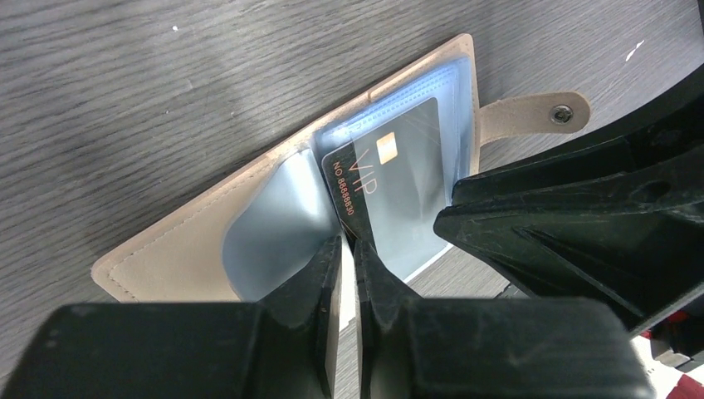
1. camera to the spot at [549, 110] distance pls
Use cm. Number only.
16.6
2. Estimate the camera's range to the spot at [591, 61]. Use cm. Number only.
23.4
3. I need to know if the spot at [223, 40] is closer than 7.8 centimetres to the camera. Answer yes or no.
no
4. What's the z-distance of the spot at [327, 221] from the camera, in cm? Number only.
14.0
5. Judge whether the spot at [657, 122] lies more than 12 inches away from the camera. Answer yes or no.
no
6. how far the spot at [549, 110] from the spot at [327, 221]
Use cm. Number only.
11.6
